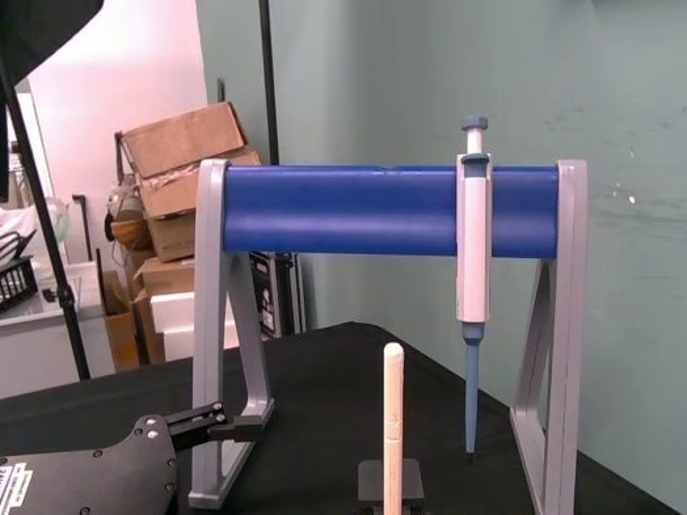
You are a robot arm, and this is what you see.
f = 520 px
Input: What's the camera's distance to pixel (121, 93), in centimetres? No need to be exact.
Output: It's roughly 234 centimetres from the lens.
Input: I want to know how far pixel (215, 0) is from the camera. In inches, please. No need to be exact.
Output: Pixel (215, 0) sits about 83 inches away.
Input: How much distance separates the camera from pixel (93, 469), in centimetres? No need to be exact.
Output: The depth is 28 centimetres.
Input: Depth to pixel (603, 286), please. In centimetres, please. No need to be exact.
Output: Maybe 74 centimetres.
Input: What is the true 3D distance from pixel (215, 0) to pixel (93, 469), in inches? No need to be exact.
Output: The distance is about 86 inches.
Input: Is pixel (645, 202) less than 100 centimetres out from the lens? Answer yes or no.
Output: yes
